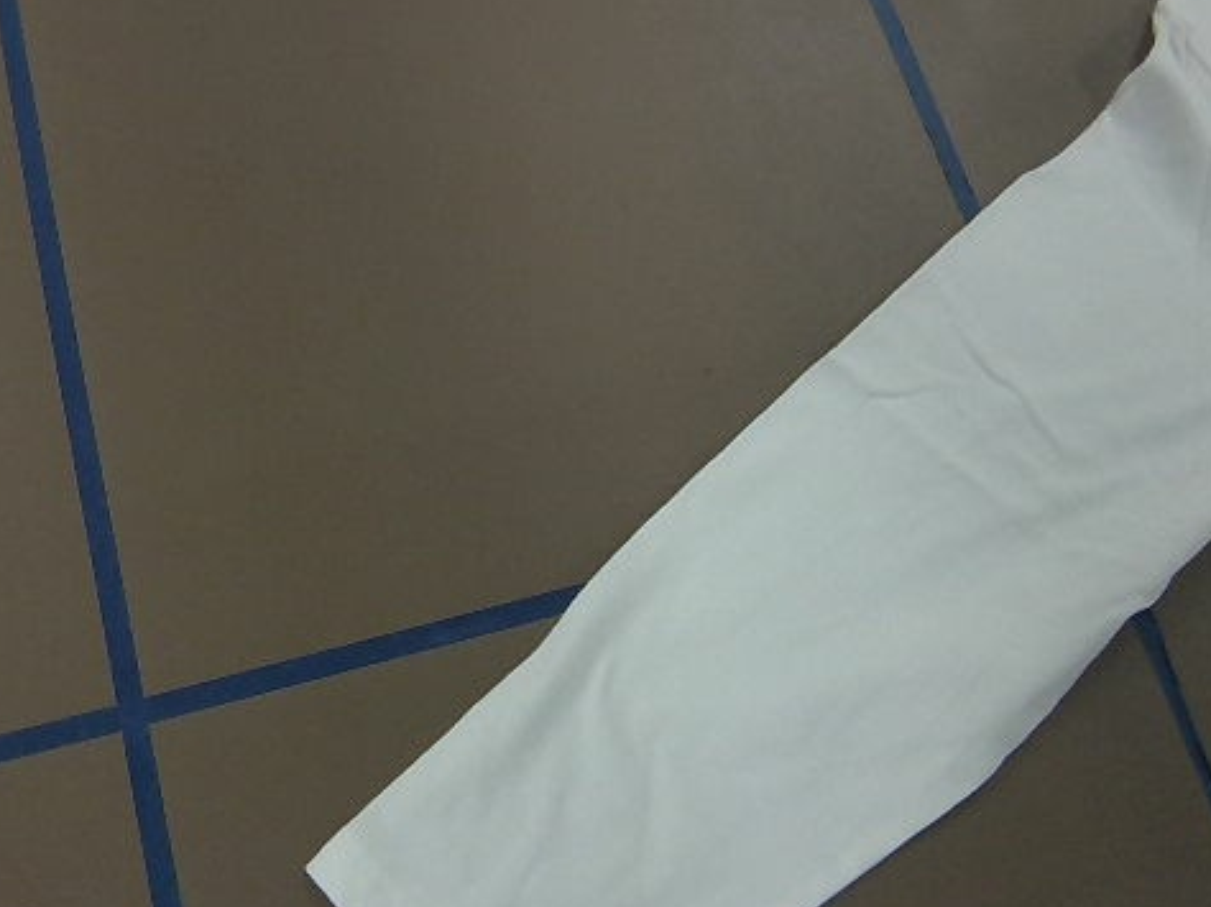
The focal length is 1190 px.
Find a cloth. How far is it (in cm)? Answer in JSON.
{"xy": [857, 609], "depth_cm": 47.6}
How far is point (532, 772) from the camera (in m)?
0.449
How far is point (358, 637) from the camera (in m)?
0.461
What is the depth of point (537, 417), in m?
0.494
